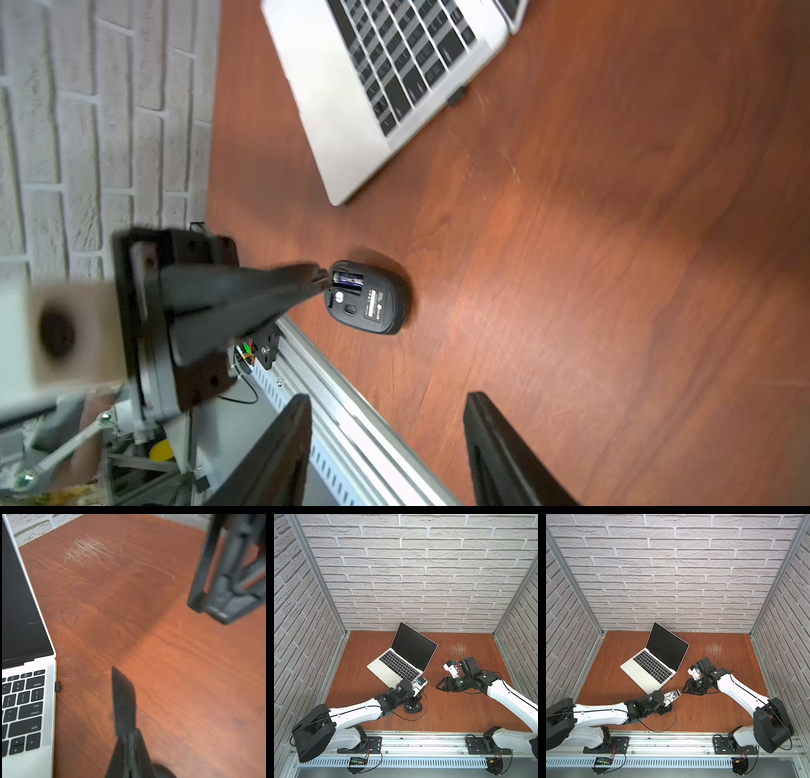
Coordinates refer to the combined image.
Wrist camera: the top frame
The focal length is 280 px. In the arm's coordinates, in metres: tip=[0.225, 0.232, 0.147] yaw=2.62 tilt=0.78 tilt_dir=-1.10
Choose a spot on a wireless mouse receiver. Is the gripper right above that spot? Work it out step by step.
Wireless mouse receiver: at (457, 95)
Where the gripper would land: (525, 315)
Gap right in the image ~ -0.054 m
Gap up in the image ~ 0.156 m
Image right, in the arm's axes = (cos(yaw), sin(yaw)) = (cos(2.62), sin(2.62)) = (-0.867, 0.498)
Image up, in the arm's axes = (-sin(yaw), cos(yaw)) = (-0.498, -0.867)
Move = gap right * image right + gap up * image up = -0.054 * (-0.867, 0.498) + 0.156 * (-0.498, -0.867) = (-0.031, -0.162) m
Target = tip + move = (0.225, 0.232) + (-0.031, -0.162) = (0.194, 0.070) m
Length of the move = sqrt((-0.031)**2 + (-0.162)**2) = 0.165 m
Lined up (within 0.02 m)? 0.165 >= 0.02, so no
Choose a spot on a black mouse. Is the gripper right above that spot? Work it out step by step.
Black mouse: at (367, 299)
Where the gripper would land: (525, 315)
Gap right in the image ~ -0.134 m
Gap up in the image ~ -0.004 m
Image right, in the arm's axes = (cos(yaw), sin(yaw)) = (cos(2.62), sin(2.62)) = (-0.867, 0.498)
Image up, in the arm's axes = (-sin(yaw), cos(yaw)) = (-0.498, -0.867)
Move = gap right * image right + gap up * image up = -0.134 * (-0.867, 0.498) + (-0.004) * (-0.498, -0.867) = (0.118, -0.063) m
Target = tip + move = (0.225, 0.232) + (0.118, -0.063) = (0.343, 0.169) m
Length of the move = sqrt(0.118**2 + (-0.063)**2) = 0.134 m
Lined up (within 0.02 m)? 0.134 >= 0.02, so no
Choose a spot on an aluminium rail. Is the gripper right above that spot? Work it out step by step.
Aluminium rail: at (351, 393)
Where the gripper would land: (525, 315)
Gap right in the image ~ -0.192 m
Gap up in the image ~ -0.125 m
Image right, in the arm's axes = (cos(yaw), sin(yaw)) = (cos(2.62), sin(2.62)) = (-0.867, 0.498)
Image up, in the arm's axes = (-sin(yaw), cos(yaw)) = (-0.498, -0.867)
Move = gap right * image right + gap up * image up = -0.192 * (-0.867, 0.498) + (-0.125) * (-0.498, -0.867) = (0.229, 0.013) m
Target = tip + move = (0.225, 0.232) + (0.229, 0.013) = (0.454, 0.245) m
Length of the move = sqrt(0.229**2 + 0.013**2) = 0.229 m
Lined up (within 0.02 m)? 0.229 >= 0.02, so no
